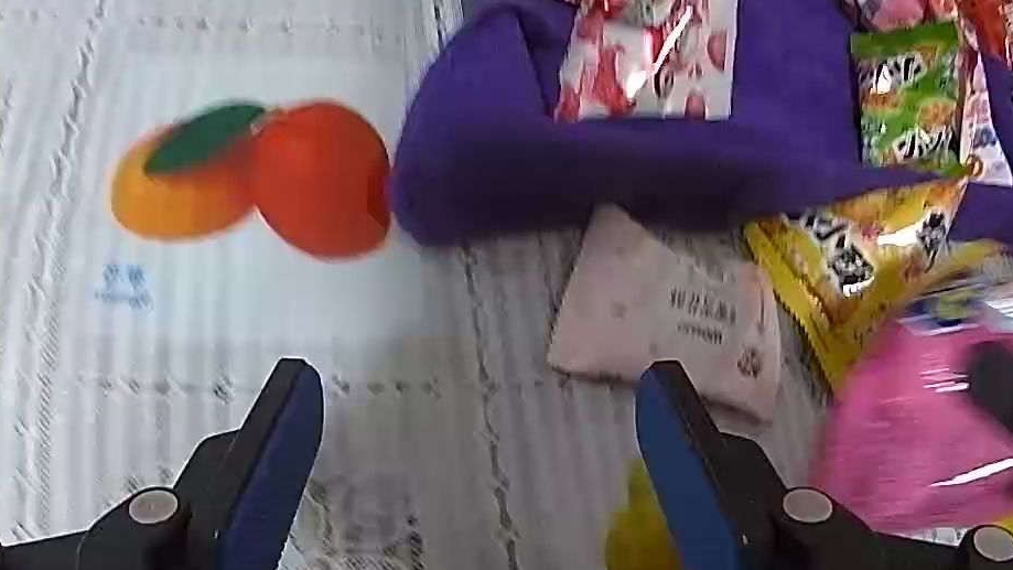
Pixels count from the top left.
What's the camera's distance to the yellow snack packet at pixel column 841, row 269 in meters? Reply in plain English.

In camera coordinates, the yellow snack packet at pixel column 841, row 269 has a depth of 0.206m.

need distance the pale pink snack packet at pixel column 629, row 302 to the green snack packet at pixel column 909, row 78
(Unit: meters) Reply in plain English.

The distance separating the pale pink snack packet at pixel column 629, row 302 and the green snack packet at pixel column 909, row 78 is roughly 0.191m.

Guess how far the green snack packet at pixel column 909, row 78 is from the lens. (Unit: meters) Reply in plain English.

The z-distance from the camera to the green snack packet at pixel column 909, row 78 is 0.262m.

